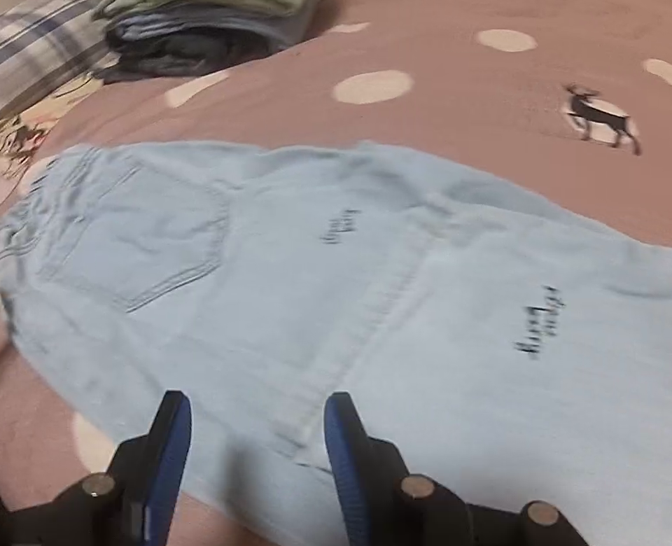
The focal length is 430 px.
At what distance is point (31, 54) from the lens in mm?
497

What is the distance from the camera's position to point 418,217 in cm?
22.6

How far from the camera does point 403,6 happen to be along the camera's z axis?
47.7 centimetres

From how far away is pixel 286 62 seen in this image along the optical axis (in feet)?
1.34

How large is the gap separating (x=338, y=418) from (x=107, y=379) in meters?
0.13

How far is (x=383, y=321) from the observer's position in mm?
188

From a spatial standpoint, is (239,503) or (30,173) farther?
(30,173)

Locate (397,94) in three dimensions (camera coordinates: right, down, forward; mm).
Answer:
(55, -148, 334)

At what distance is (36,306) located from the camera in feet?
0.71

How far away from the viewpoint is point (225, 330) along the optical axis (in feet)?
0.64

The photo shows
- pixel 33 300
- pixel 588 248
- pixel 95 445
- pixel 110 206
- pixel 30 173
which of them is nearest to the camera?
pixel 95 445

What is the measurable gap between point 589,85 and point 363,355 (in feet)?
1.12

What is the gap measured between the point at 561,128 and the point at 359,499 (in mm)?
303

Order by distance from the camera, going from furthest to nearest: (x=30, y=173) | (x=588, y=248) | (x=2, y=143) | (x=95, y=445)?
(x=2, y=143)
(x=30, y=173)
(x=588, y=248)
(x=95, y=445)

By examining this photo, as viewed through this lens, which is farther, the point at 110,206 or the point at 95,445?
the point at 110,206

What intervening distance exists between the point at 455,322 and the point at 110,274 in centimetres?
19.5

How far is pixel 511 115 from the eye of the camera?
0.29 metres

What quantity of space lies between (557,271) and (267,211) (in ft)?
0.53

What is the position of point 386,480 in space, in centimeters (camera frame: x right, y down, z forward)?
(1.2, 4.3, 8.3)

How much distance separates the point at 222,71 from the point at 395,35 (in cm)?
19.6

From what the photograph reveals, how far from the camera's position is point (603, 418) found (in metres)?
0.14

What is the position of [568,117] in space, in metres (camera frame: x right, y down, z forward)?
(0.188, -0.122, 0.287)
